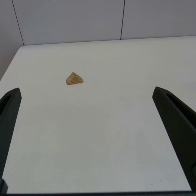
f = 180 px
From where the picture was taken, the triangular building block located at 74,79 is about 19 in away.
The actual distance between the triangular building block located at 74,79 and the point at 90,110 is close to 5 in.
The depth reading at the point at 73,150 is 13 in.
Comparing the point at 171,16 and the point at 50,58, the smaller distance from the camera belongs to the point at 50,58.
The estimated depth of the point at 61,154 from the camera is 13 in.
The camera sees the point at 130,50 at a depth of 26 in.
